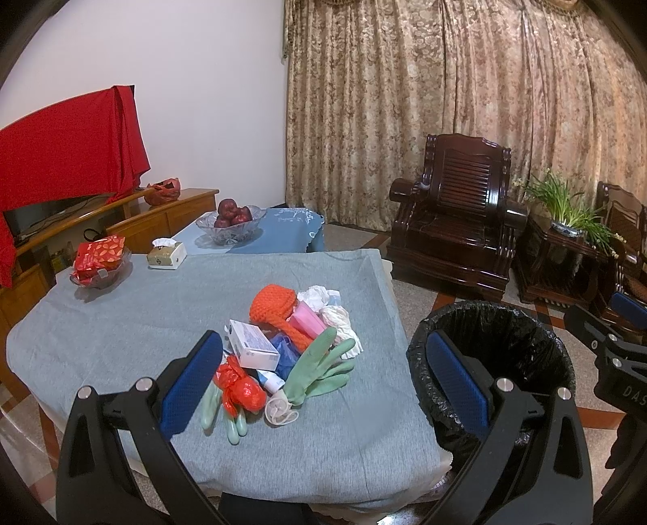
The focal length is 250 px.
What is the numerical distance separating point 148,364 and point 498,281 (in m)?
1.546

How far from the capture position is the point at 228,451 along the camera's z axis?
23.3cm

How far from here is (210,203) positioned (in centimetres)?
154.2

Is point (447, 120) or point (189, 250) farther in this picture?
point (447, 120)

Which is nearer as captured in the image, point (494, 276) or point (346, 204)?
point (494, 276)

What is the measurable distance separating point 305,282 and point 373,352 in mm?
265

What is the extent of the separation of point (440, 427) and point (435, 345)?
258 mm

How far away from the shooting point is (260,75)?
192.3cm

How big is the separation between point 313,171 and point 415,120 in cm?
119.8

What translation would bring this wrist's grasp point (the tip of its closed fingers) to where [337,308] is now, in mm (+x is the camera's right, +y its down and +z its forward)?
(19, 35, 263)

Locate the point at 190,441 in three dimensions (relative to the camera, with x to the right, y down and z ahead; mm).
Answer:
(-183, 239, 235)

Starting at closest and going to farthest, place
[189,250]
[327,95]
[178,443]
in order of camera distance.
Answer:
1. [178,443]
2. [189,250]
3. [327,95]

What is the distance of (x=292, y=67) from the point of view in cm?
211.2

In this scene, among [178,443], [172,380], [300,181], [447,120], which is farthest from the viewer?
[300,181]

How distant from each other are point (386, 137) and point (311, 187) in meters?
0.988

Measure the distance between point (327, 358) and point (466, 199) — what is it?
1.791 metres

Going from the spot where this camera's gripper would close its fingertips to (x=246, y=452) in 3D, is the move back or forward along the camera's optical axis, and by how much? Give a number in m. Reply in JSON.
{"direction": "forward", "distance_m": 0.106}

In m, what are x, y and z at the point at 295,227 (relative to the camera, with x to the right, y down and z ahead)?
(-0.120, -0.154, 1.002)

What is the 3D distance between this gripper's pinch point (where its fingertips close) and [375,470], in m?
0.233

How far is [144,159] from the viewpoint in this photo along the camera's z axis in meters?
1.092

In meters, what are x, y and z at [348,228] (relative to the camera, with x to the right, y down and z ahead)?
(0.234, -0.372, 2.499)

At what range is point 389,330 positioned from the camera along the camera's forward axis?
1.387 feet

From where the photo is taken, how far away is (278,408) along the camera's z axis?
279mm

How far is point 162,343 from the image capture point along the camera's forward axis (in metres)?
0.398

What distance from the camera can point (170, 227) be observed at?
4.304ft

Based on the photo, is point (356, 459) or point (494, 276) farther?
point (494, 276)

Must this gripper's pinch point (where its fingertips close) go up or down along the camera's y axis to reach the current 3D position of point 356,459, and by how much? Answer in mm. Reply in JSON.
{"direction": "down", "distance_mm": 201}
